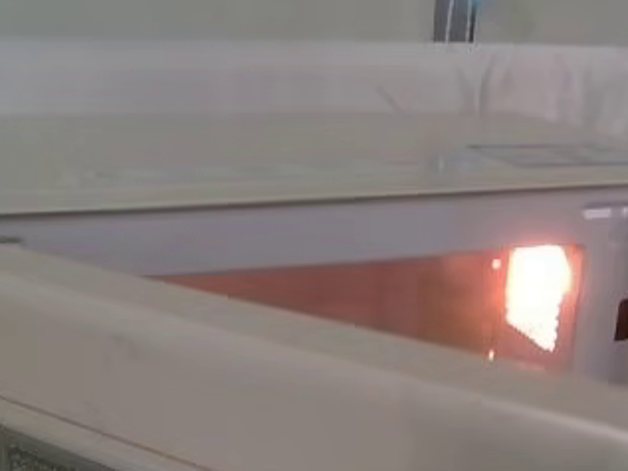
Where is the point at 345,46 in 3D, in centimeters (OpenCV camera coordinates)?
(2.8, -16.3, 67.7)

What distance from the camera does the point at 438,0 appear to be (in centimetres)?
94.0

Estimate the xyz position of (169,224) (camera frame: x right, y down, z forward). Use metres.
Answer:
(-0.054, -0.004, 0.299)

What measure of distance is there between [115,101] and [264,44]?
0.431 feet

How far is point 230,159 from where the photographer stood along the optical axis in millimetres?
392

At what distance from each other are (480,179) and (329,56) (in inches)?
13.21

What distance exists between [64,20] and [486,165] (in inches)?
23.35

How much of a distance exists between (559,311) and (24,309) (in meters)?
0.260

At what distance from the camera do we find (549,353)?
1.260 feet

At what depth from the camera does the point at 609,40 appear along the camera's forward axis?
3.324ft

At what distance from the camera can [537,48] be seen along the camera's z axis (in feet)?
2.388

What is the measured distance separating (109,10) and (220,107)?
0.286 m

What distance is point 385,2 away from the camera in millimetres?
926

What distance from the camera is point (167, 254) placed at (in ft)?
0.992

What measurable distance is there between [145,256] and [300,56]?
39.6 cm

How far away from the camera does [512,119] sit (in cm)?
59.8

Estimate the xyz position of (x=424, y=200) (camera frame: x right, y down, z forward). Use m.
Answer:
(0.048, -0.015, 0.337)

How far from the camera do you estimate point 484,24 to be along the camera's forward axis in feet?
3.159
